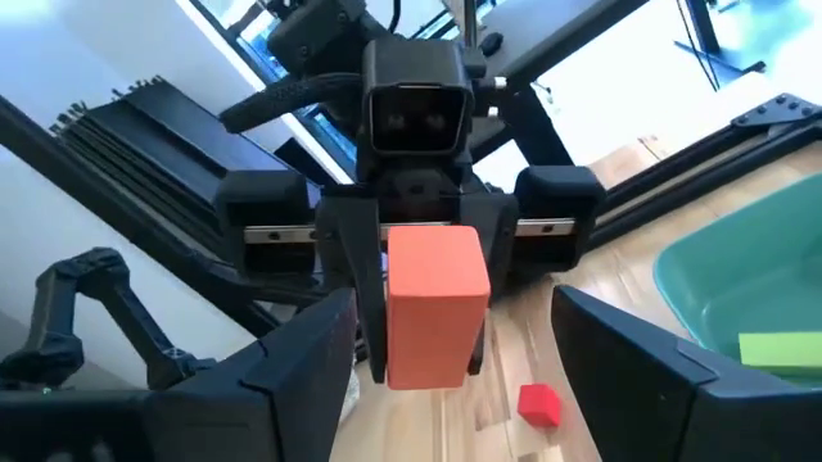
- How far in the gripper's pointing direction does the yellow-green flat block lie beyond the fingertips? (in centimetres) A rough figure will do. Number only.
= 17
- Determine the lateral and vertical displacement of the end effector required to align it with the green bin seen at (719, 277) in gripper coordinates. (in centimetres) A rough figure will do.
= 27 right and 12 down
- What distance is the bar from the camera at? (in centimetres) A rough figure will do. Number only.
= 13
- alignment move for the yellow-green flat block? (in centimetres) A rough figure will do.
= 27 right and 14 down
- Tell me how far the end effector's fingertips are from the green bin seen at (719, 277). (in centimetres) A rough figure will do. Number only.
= 38
